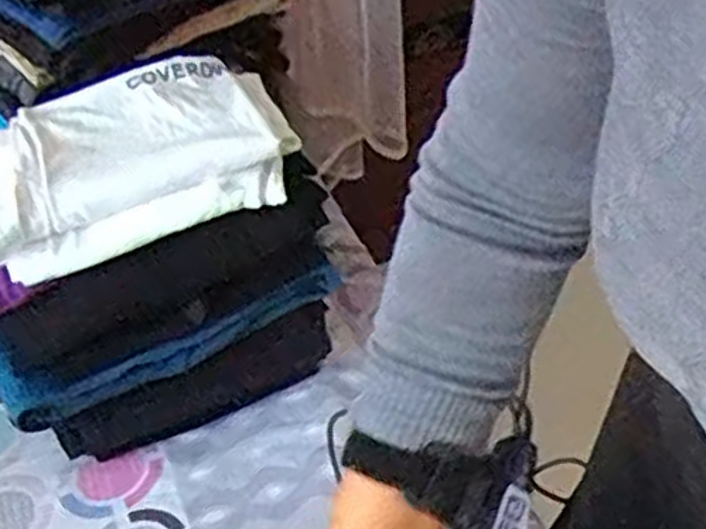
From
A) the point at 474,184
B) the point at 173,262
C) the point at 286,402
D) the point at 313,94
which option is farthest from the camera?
the point at 313,94

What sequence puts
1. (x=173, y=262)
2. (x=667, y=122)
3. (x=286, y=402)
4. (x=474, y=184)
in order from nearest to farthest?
(x=667, y=122) < (x=474, y=184) < (x=173, y=262) < (x=286, y=402)

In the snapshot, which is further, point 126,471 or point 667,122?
point 126,471

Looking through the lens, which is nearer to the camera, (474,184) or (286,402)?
(474,184)

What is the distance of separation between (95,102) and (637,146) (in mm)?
672

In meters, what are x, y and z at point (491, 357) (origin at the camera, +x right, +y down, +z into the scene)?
(0.067, 0.046, 0.450)

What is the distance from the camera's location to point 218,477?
2.779 ft

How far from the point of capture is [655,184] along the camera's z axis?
0.823ft

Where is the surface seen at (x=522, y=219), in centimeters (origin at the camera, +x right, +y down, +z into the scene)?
(7.7, -2.0, 42.9)

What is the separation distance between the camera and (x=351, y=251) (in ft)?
3.44

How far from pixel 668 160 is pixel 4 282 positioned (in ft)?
2.11

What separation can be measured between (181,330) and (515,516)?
0.41 m

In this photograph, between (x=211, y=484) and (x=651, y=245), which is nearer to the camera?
(x=651, y=245)

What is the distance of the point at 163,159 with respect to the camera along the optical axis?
78.4 centimetres

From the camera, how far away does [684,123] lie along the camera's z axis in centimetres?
24.1

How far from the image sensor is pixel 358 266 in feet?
3.44

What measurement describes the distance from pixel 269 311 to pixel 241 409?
0.11m

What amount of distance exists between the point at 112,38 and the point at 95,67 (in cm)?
4.0

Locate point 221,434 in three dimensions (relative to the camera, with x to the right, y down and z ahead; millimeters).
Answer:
(-130, 168, 884)

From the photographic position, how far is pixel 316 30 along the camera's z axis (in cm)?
110.0

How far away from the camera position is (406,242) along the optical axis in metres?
0.46

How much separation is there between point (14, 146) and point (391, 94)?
56.8cm

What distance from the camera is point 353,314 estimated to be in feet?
3.31
